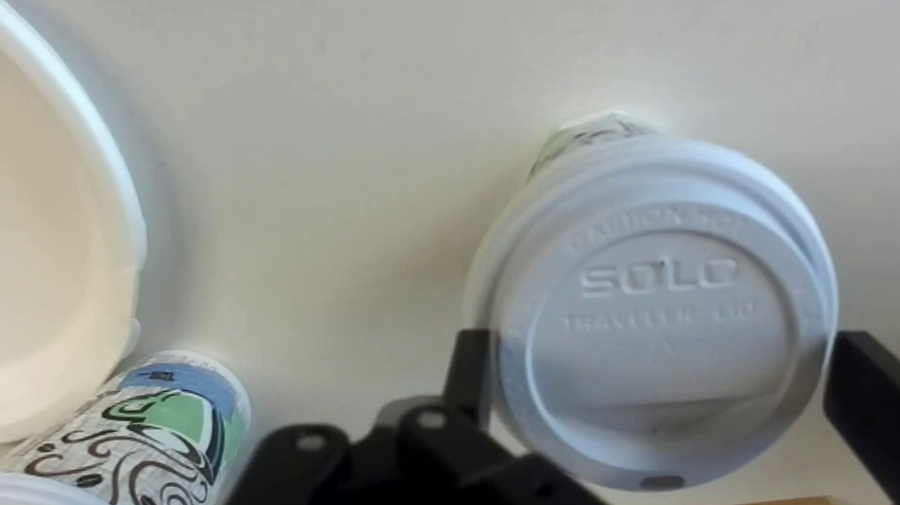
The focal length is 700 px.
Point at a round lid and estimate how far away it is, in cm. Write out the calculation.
Location: (662, 322)
Edges: (500, 213), (804, 409)
Size in pixels = √((804 − 500)² + (409 − 213)²) = 362 px
Actual size ≈ 8.7 cm
Depth = focal length × actual size / size in pixels = 700 × 8.7 / 362 = 16.8 cm
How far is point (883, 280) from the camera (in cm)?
30.7
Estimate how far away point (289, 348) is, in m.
0.32
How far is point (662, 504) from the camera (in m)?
0.36
